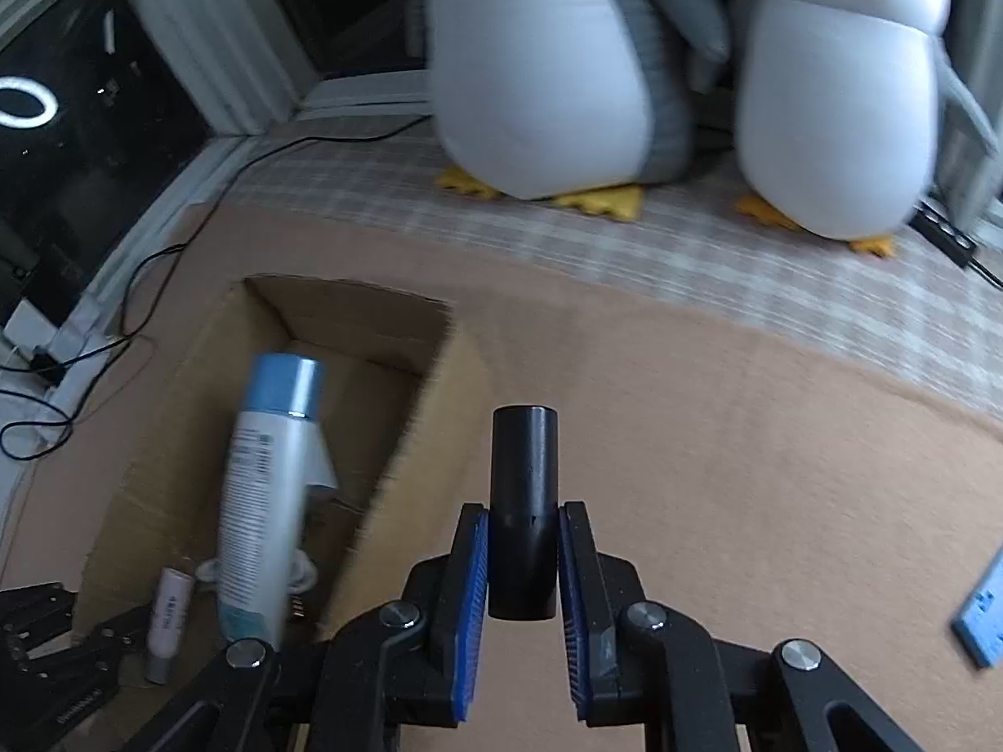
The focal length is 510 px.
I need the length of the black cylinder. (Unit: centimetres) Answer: roughly 5.2 centimeters
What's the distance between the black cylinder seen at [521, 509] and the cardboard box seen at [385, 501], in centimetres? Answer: roughly 7.5 centimeters
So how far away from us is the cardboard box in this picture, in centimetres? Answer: roughly 17.3 centimeters
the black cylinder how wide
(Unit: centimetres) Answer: roughly 1.6 centimeters
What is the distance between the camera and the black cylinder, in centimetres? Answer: roughly 11.6 centimeters
